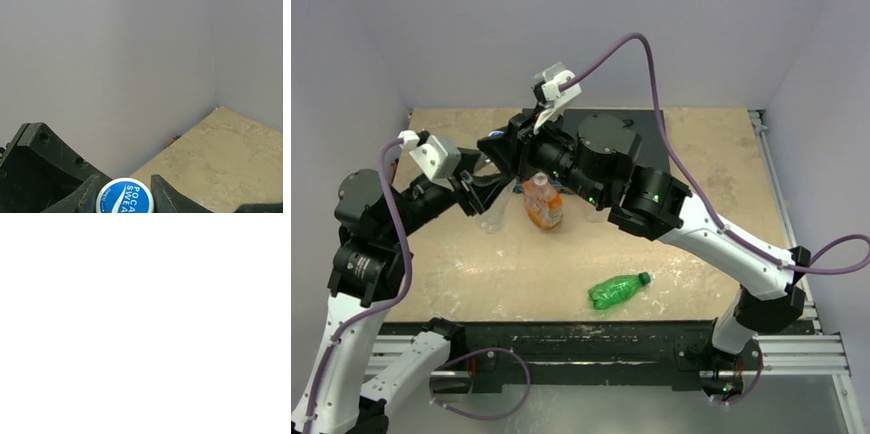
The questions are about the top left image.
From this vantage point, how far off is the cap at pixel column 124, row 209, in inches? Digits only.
5
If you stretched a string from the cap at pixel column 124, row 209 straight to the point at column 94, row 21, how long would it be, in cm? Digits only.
52
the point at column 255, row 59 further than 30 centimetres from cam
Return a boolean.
True
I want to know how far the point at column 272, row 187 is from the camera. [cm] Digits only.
64
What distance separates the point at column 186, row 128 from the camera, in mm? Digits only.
893
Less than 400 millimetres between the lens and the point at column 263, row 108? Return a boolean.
False
